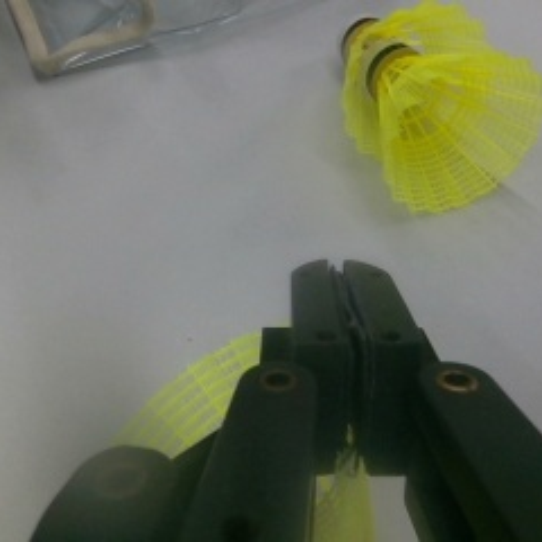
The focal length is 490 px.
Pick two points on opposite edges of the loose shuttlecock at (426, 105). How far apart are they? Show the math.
Actual size ~ 6.2 cm
Endpoints: (362, 151), (502, 52)
Size in pixels = sqrt((502 - 362)**2 + (151 - 52)**2) = 171 px
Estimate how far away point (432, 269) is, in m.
0.187
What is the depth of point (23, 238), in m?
0.208
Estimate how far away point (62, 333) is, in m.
0.182
